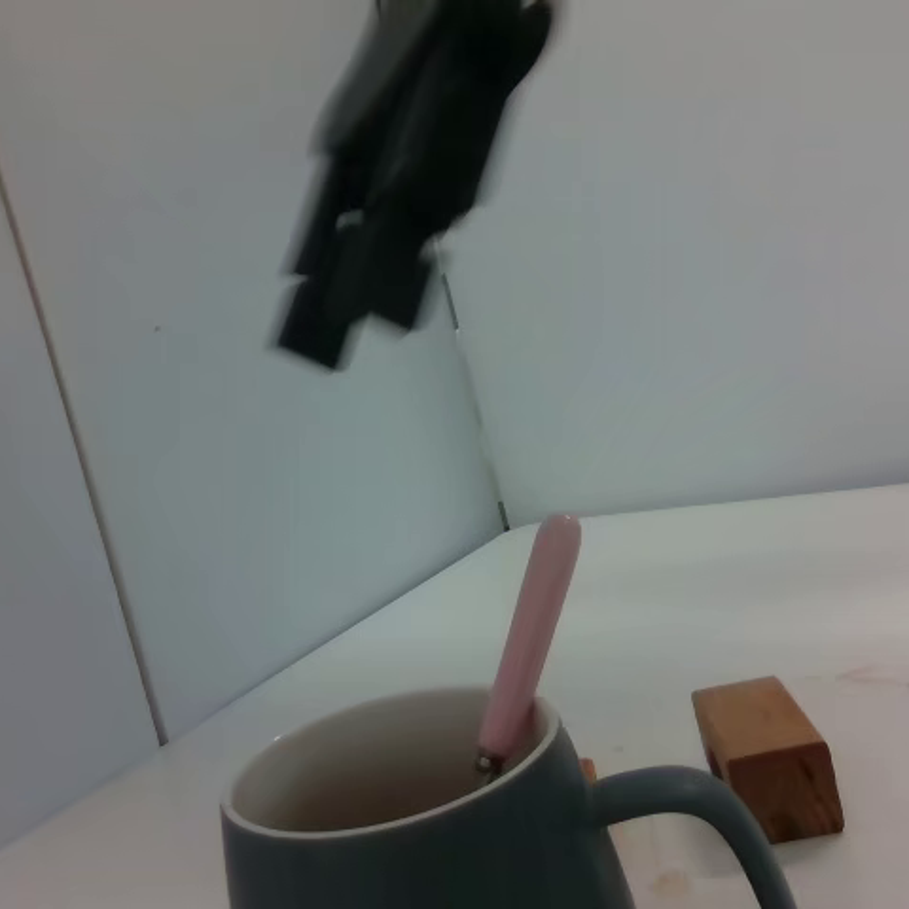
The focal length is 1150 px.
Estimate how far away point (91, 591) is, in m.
0.552
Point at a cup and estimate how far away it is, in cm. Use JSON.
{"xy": [434, 836], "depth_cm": 20.8}
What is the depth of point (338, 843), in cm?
21.2
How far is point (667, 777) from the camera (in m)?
0.229
